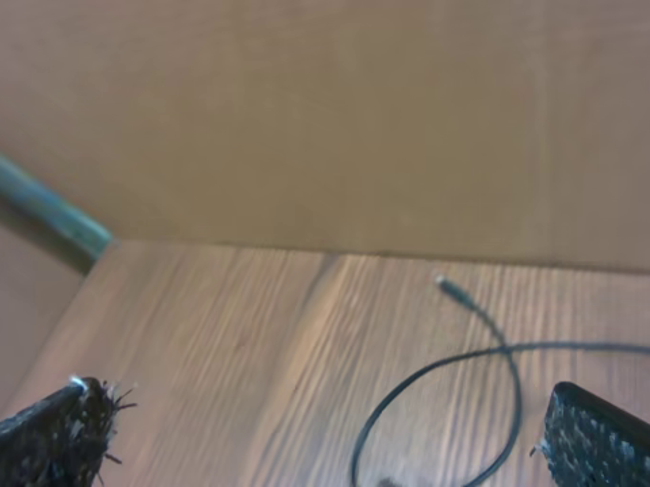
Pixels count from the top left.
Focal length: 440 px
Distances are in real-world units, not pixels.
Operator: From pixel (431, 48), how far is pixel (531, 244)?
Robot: ~19.5 centimeters
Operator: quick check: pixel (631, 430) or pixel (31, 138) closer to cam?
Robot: Pixel (631, 430)
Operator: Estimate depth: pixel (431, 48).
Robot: ~22.9 centimeters
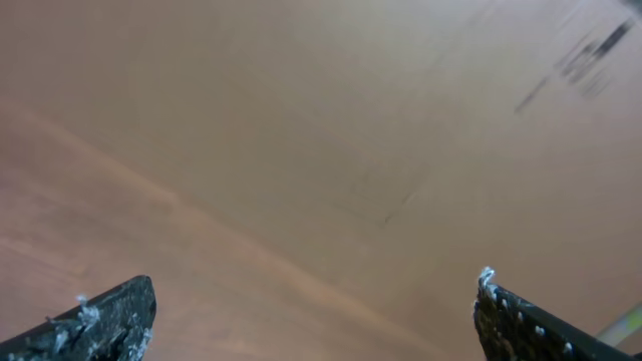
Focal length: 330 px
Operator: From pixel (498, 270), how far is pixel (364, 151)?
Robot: ~43.6 centimeters
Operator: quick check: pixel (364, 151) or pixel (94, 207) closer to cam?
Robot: Pixel (94, 207)
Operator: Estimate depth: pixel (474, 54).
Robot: ~58.2 centimeters
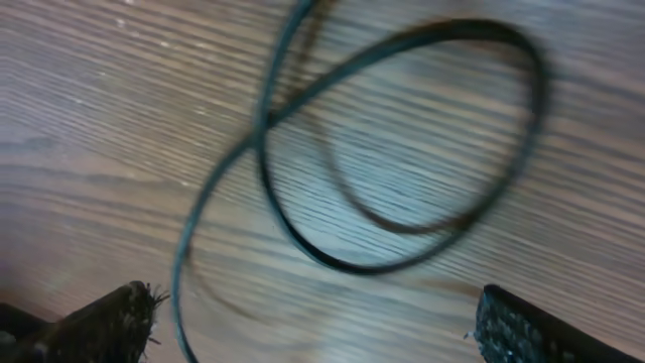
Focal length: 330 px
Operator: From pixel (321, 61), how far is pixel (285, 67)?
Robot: ~1.4 centimeters
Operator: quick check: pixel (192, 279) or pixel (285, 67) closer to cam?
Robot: Pixel (285, 67)
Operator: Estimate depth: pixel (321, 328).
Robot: ~18.3 centimeters
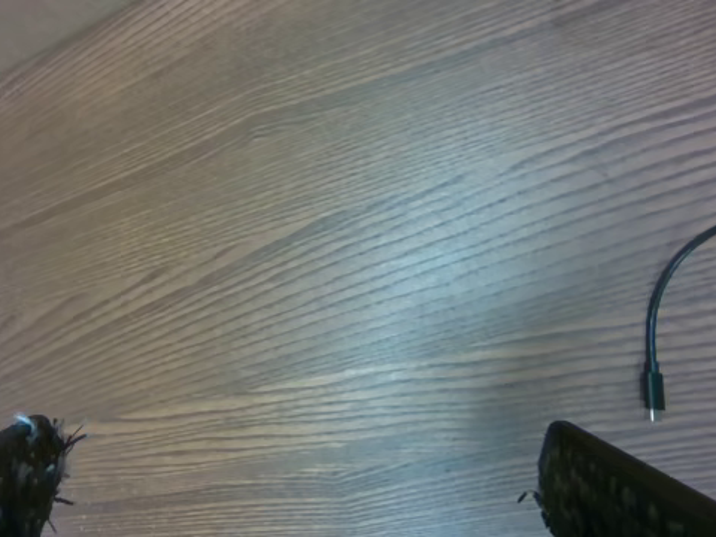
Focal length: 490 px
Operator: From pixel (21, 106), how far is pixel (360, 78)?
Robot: ~36.1 centimeters
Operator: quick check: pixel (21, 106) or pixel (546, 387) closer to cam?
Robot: Pixel (546, 387)
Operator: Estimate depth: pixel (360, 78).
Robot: ~37.9 centimeters
